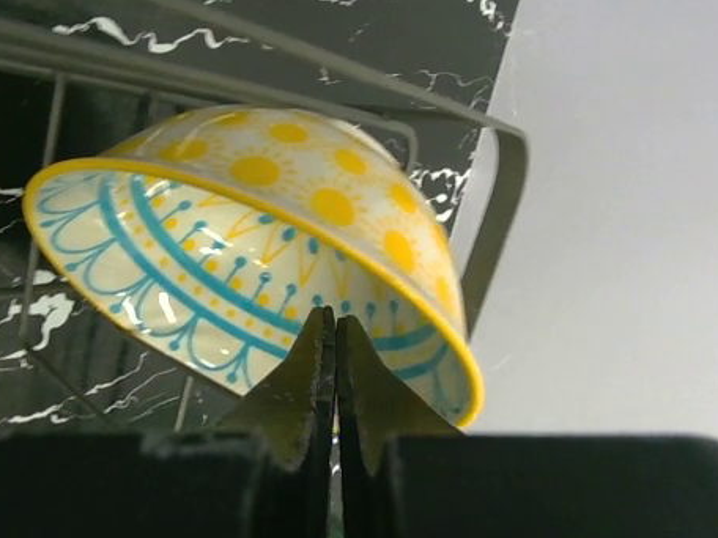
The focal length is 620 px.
Prompt: Which is closest to the camera between the point at (306, 381) and the point at (613, 139)?
Response: The point at (306, 381) is nearer the lens.

Prompt: Distance from camera to the point at (520, 241): does it exceed 40 in?
Response: No.

Prompt: How far is the point at (425, 213) from where the picture was taken?
Response: The point at (425, 213) sits about 5.4 in away.

Prompt: Pick the nearer of the point at (259, 266) and the point at (77, 216).
Response: The point at (77, 216).

Prompt: Estimate the true distance between the point at (613, 139) and the point at (425, 213).
Response: roughly 11.9 in

